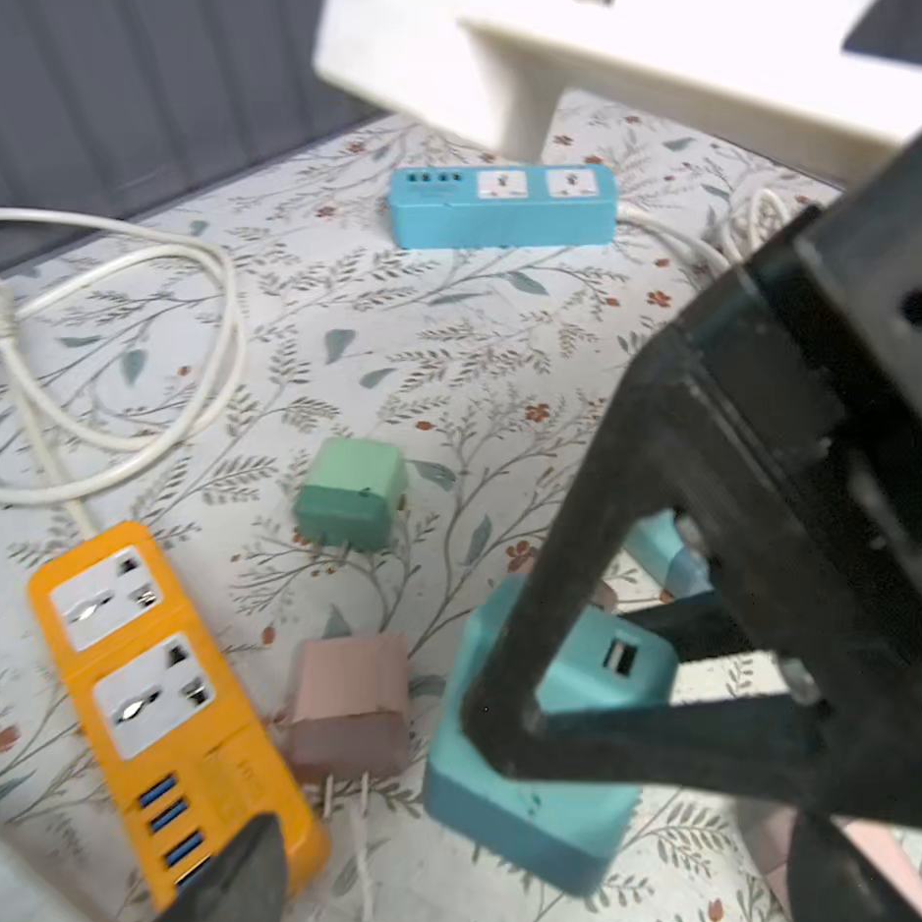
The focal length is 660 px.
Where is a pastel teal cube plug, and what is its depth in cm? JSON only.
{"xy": [352, 489], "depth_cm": 30.9}
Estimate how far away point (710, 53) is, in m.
0.08
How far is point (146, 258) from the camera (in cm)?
45.4
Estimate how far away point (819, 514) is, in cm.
7.2
